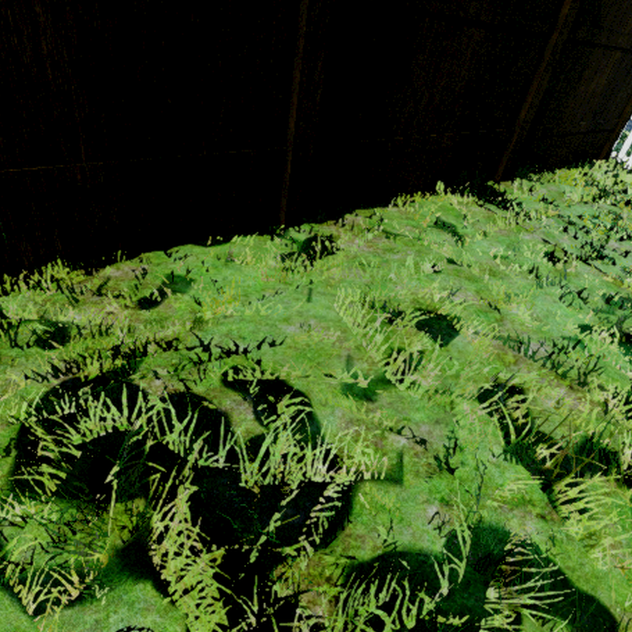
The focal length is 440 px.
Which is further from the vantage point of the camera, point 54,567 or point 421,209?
point 421,209

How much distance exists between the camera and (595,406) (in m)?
2.38

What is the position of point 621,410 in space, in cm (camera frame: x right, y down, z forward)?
(174, 54, 238)

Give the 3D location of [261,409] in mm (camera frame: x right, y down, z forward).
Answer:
(-239, 429, 2080)

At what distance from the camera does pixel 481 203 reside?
4289 mm

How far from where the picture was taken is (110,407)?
1.99 m

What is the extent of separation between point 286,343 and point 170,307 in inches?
26.9

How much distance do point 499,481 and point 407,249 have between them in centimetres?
200

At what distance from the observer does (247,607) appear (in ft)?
4.73

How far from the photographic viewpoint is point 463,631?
146cm

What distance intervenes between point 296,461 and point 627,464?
63.2 inches

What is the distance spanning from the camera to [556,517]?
5.97 feet

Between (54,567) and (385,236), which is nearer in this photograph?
(54,567)

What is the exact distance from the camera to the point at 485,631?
1451 mm

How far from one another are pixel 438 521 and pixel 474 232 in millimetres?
2865

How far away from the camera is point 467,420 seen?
1.98m

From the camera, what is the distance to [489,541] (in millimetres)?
1597

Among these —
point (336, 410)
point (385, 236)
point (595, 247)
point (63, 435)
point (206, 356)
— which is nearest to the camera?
point (63, 435)

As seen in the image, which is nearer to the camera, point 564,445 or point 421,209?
point 564,445

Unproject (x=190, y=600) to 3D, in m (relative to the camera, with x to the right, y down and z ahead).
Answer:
(-0.37, 0.87, 1.40)

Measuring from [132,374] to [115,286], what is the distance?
0.71 m

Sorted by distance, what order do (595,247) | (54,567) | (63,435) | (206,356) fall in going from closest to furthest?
(54,567)
(63,435)
(206,356)
(595,247)

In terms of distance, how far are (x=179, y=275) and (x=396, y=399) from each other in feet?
4.93
